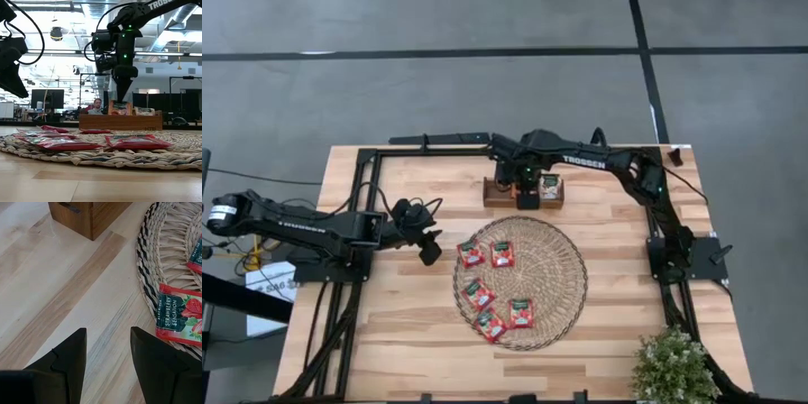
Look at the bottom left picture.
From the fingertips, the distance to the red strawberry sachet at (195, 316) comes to 11.9 centimetres.
